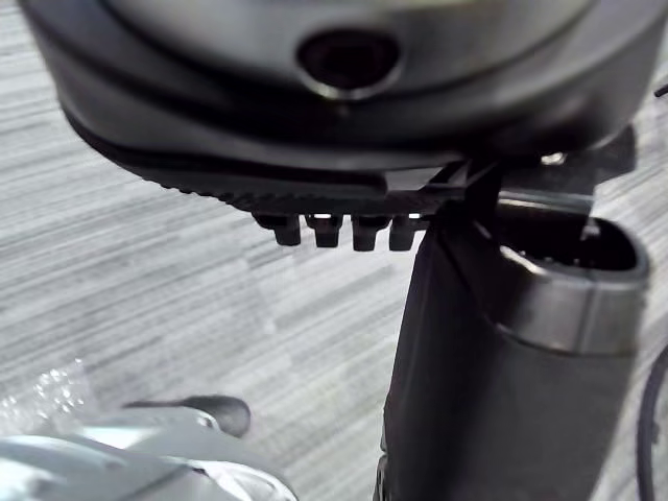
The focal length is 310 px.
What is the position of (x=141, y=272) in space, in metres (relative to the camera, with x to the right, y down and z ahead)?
(-0.334, 0.008, 0.504)

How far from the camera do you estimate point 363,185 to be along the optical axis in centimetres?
6.2

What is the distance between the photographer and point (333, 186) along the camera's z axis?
0.209ft

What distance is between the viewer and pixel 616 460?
74.7cm

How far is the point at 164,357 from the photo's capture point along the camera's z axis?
1.643 feet

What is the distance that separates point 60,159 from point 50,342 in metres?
0.287

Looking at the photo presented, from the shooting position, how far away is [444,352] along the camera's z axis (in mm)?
55

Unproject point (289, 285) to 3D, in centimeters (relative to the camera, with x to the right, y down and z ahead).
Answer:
(-10.7, 3.2, 57.2)

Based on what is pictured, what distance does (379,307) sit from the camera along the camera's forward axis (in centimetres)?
62.5

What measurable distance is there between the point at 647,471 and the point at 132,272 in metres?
1.247

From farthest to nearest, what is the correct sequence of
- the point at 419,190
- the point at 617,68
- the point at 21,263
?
the point at 21,263 > the point at 419,190 > the point at 617,68

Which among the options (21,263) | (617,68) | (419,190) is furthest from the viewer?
(21,263)

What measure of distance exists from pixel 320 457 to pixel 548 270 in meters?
0.628

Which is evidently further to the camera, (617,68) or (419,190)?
(419,190)

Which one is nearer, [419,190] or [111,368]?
[419,190]

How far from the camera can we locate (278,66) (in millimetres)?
44

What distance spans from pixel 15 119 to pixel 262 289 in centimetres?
46.8

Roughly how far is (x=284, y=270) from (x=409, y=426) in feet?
1.714

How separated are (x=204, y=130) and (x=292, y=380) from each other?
559 mm

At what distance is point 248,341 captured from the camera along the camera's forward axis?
1.776 feet

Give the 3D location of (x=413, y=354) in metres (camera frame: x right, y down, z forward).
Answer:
(0.014, 0.018, 0.065)

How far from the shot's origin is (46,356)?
458 millimetres

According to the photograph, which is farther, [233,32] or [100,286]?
[100,286]
